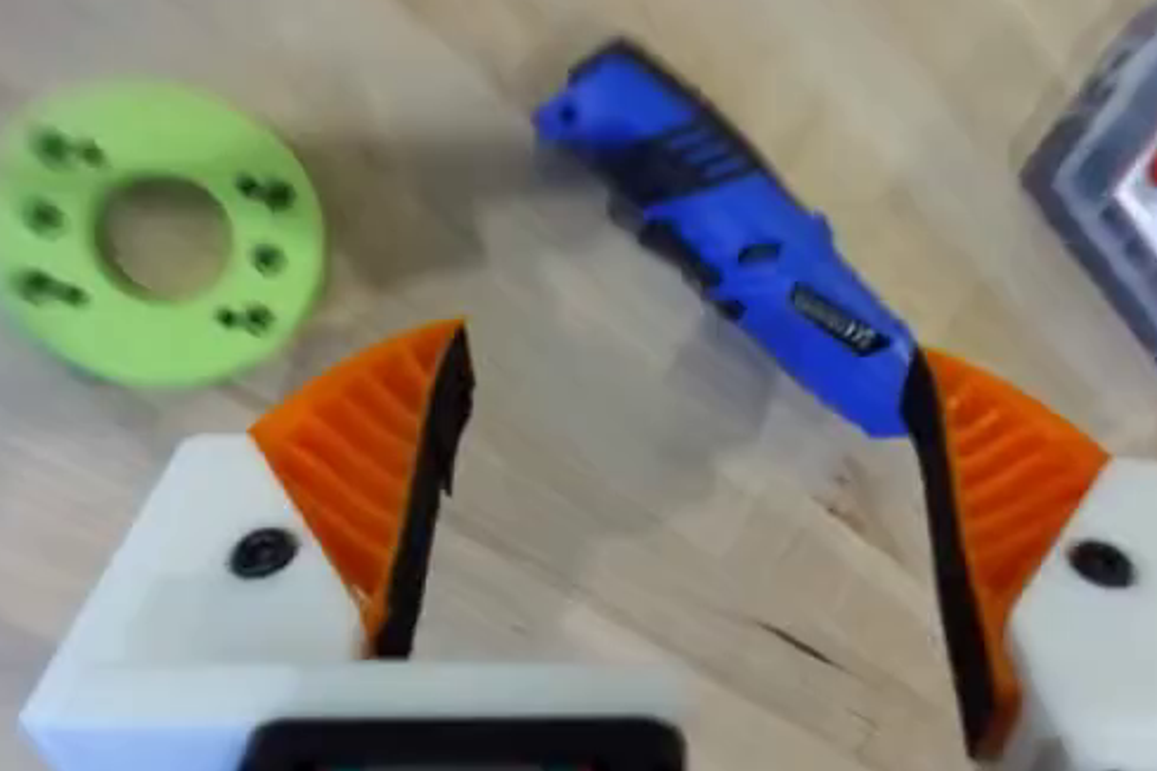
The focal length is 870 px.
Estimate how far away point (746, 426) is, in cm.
37.3
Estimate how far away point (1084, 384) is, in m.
0.455
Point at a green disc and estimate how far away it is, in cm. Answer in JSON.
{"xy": [107, 135], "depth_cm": 24.3}
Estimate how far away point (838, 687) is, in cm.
41.5
